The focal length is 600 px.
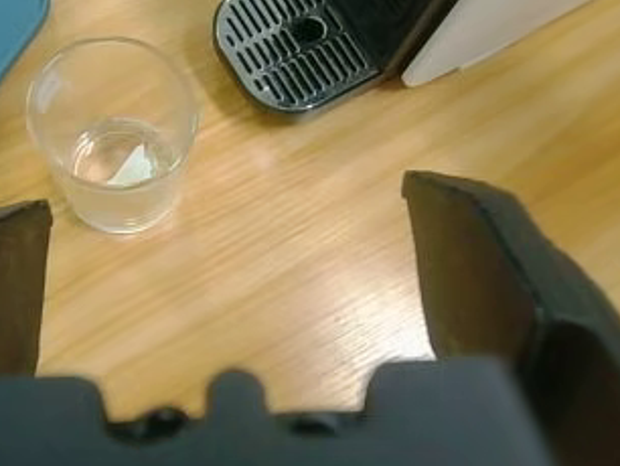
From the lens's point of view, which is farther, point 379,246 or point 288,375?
point 379,246

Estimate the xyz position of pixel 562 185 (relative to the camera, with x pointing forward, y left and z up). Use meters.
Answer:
(0.394, -0.151, 0.029)

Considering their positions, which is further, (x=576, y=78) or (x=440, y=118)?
(x=576, y=78)

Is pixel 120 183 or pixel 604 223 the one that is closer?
pixel 120 183

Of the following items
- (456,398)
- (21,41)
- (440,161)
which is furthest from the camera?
(440,161)

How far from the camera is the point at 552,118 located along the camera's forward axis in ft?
1.33

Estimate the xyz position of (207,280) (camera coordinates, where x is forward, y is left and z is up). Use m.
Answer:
(0.322, 0.055, -0.026)

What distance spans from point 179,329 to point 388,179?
0.15m

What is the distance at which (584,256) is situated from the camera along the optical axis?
0.38 m

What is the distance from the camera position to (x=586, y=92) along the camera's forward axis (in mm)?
417

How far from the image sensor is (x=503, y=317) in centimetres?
9.0

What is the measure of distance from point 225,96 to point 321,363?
0.16 m

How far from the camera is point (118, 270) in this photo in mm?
311

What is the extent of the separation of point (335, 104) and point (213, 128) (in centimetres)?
7.2

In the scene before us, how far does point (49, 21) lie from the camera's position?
0.34m

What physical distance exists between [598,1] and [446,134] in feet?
0.51

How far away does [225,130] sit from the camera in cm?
34.7

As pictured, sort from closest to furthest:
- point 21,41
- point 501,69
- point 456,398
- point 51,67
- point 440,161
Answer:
point 456,398 < point 51,67 < point 21,41 < point 440,161 < point 501,69

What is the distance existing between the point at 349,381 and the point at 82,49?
21.4cm

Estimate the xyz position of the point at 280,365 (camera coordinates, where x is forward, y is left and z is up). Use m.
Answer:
(0.320, 0.016, -0.071)

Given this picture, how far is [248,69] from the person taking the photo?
0.34m

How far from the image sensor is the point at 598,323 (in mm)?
80

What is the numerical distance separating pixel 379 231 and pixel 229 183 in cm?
9.1
